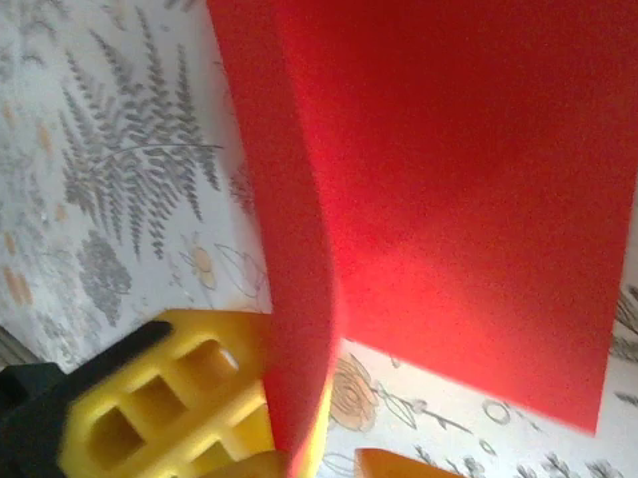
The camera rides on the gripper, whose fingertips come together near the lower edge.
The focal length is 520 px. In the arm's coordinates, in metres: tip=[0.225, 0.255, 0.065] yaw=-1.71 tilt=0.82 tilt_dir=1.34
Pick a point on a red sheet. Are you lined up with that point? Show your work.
Red sheet: pixel (445, 103)
Where the gripper would land, going straight down: (480, 366)
Error right in the image ≈ -0.012 m
Error up in the image ≈ 0.061 m
Image right, in the arm's axes = (cos(yaw), sin(yaw)) = (cos(-1.71), sin(-1.71)) = (-0.139, -0.990)
Image up, in the arm's axes = (-sin(yaw), cos(yaw)) = (0.990, -0.139)
Move = error right × image right + error up × image up = -0.012 × (-0.139, -0.990) + 0.061 × (0.990, -0.139) = (0.062, 0.003) m
Target = tip + move = (0.225, 0.255) + (0.062, 0.003) = (0.287, 0.258) m
Distance to move = √(0.062² + 0.003²) = 0.062 m
Lined up (within 0.02 m)? 0.062 ≥ 0.02, so no
